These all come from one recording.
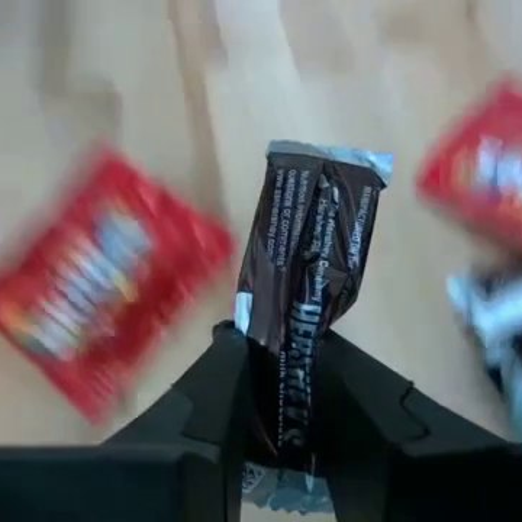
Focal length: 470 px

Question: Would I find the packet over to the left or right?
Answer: left

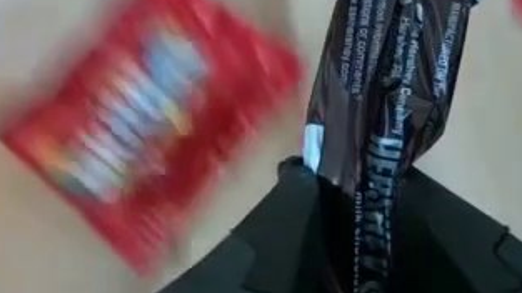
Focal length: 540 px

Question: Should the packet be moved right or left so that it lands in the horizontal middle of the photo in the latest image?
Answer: right

